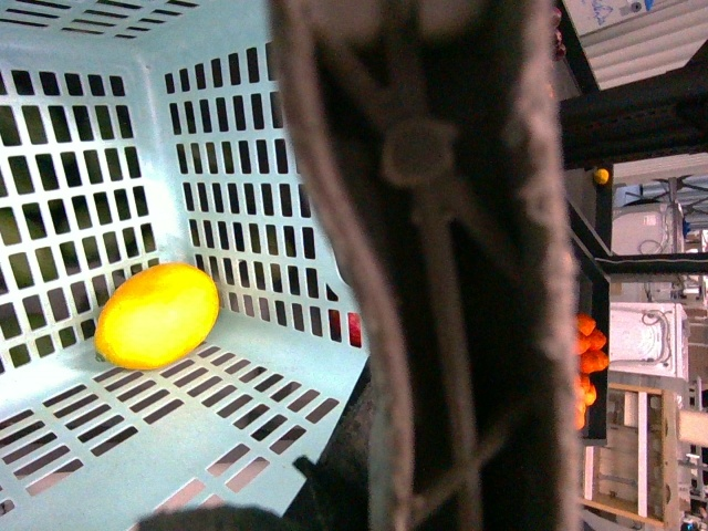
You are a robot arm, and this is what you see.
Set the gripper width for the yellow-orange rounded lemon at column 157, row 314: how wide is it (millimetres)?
Something like 89 millimetres.

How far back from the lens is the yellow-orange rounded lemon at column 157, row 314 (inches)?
Close to 11.7 inches.

